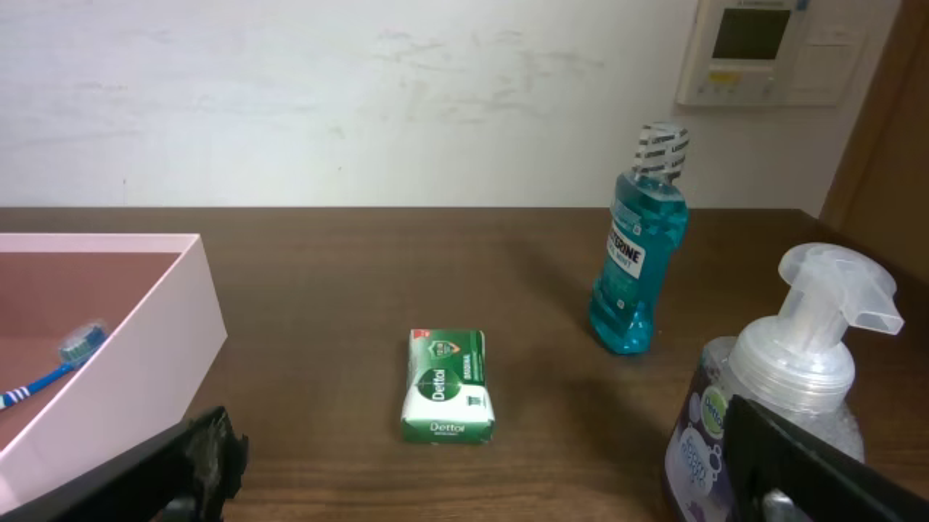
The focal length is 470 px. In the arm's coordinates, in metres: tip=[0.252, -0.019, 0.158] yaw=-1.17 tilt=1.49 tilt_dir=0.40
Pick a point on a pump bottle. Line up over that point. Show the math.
Pump bottle: at (786, 367)
Spot straight below the gripper: below the picture
Error right in the picture ≈ 0.136 m
Error up in the picture ≈ 0.082 m
Picture right, in the arm's axes = (cos(yaw), sin(yaw)) = (cos(-1.17), sin(-1.17)) = (0.390, -0.921)
Picture up, in the arm's axes = (-sin(yaw), cos(yaw)) = (0.921, 0.390)
Move = error right × picture right + error up × picture up = 0.136 × (0.390, -0.921) + 0.082 × (0.921, 0.390) = (0.129, -0.093) m
Goal = tip + move = (0.252, -0.019) + (0.129, -0.093) = (0.381, -0.112) m
Length of the move = √(0.129² + (-0.093)²) = 0.159 m
Lined up already (within 0.02 m)? 0.159 ≥ 0.02, so no
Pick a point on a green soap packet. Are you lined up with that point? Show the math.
Green soap packet: at (446, 415)
Spot straight below the gripper: below the picture
Error right in the picture ≈ -0.005 m
Error up in the picture ≈ 0.138 m
Picture right, in the arm's axes = (cos(yaw), sin(yaw)) = (cos(-1.17), sin(-1.17)) = (0.390, -0.921)
Picture up, in the arm's axes = (-sin(yaw), cos(yaw)) = (0.921, 0.390)
Move = error right × picture right + error up × picture up = -0.005 × (0.390, -0.921) + 0.138 × (0.921, 0.390) = (0.125, 0.058) m
Goal = tip + move = (0.252, -0.019) + (0.125, 0.058) = (0.377, 0.039) m
Length of the move = √(0.125² + 0.058²) = 0.138 m
Lined up (within 0.02 m)? 0.138 ≥ 0.02, so no
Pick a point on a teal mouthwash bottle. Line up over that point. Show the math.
Teal mouthwash bottle: at (649, 208)
Spot straight below the gripper: below the picture
Error right in the picture ≈ 0.132 m
Error up in the picture ≈ 0.240 m
Picture right, in the arm's axes = (cos(yaw), sin(yaw)) = (cos(-1.17), sin(-1.17)) = (0.390, -0.921)
Picture up, in the arm's axes = (-sin(yaw), cos(yaw)) = (0.921, 0.390)
Move = error right × picture right + error up × picture up = 0.132 × (0.390, -0.921) + 0.240 × (0.921, 0.390) = (0.273, -0.028) m
Goal = tip + move = (0.252, -0.019) + (0.273, -0.028) = (0.525, -0.047) m
Length of the move = √(0.273² + (-0.028)²) = 0.274 m
Lined up already (within 0.02 m)? 0.274 ≥ 0.02, so no
